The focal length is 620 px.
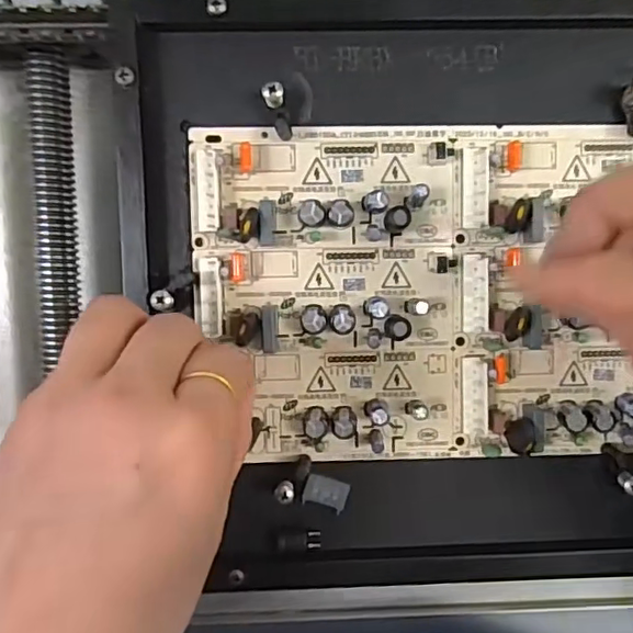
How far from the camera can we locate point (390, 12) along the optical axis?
0.785 ft

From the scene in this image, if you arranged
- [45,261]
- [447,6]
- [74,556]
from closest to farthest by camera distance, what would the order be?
[74,556] → [447,6] → [45,261]

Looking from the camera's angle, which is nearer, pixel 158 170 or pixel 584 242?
pixel 584 242

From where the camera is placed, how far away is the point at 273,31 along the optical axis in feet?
0.79

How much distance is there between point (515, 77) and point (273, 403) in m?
0.17

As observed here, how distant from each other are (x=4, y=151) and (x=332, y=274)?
21.9cm

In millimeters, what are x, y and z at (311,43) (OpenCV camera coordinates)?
(-2, -107, 243)

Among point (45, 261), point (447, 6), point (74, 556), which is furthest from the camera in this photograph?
point (45, 261)

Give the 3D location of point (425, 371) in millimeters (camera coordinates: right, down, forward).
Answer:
(45, 23, 257)

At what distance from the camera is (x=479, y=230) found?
249mm

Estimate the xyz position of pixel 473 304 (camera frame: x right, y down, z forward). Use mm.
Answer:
(64, -5, 252)

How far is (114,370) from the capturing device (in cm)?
17.9

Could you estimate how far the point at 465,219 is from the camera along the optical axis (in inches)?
9.80

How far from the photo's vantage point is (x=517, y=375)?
257mm

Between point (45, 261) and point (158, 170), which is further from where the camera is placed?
point (45, 261)

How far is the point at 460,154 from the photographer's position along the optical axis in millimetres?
246

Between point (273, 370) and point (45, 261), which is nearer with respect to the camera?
point (273, 370)

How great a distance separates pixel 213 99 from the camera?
0.811ft

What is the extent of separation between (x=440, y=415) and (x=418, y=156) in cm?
10.7

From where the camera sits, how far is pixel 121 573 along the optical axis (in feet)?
0.52

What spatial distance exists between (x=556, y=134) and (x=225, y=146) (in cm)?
13.3

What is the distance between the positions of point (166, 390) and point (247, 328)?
0.230 feet

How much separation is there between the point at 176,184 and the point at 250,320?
63 millimetres
